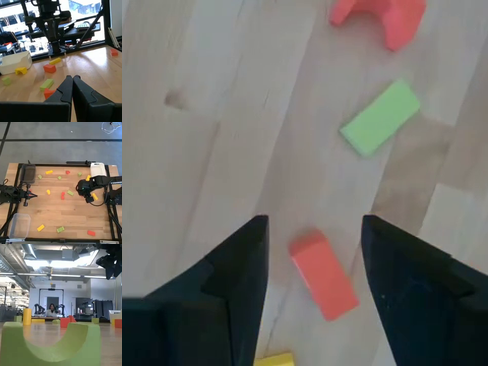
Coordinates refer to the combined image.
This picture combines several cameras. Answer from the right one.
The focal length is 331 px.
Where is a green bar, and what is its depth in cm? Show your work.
Location: (379, 116)
Opposite edges: (351, 145), (412, 91)
Apparent size = sqrt((412 - 351)^2 + (145 - 91)^2) = 81 px
True size: about 6.5 cm
Distance from the camera = focal length * true size / apparent size = 331 * 6.5 / 81 = 26.6 cm
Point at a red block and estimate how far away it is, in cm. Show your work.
Location: (322, 274)
Opposite edges: (301, 233), (344, 312)
Apparent size = sqrt((344 - 301)^2 + (312 - 233)^2) = 90 px
True size: about 7.0 cm
Distance from the camera = focal length * true size / apparent size = 331 * 7.0 / 90 = 25.7 cm
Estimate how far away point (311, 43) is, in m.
0.266
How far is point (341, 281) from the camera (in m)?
0.251
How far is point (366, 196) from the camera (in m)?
0.280
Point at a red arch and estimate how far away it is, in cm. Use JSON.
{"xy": [381, 15], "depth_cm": 25.6}
